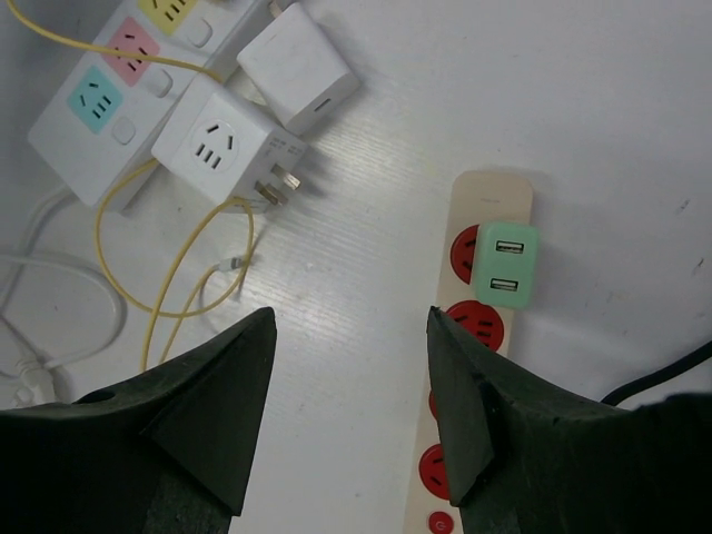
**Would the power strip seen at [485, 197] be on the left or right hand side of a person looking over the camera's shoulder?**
Right.

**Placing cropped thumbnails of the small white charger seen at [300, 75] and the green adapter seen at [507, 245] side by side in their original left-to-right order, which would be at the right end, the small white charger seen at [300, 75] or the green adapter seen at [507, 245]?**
The green adapter.

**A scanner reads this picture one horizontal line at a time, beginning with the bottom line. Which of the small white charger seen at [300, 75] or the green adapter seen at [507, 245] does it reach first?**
The green adapter.

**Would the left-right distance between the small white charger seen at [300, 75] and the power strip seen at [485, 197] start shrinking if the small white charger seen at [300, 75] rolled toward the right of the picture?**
Yes.

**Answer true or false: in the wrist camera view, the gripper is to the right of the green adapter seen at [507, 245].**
False.

